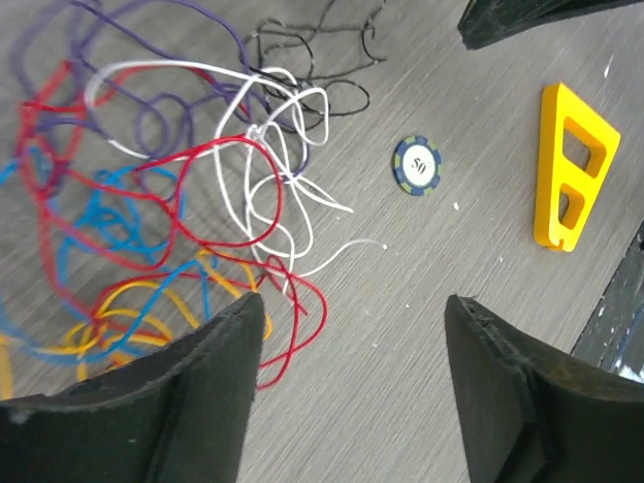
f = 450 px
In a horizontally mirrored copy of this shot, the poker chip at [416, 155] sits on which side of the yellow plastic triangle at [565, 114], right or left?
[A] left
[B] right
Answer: B
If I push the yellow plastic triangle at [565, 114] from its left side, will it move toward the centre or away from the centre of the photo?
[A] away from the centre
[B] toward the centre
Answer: A
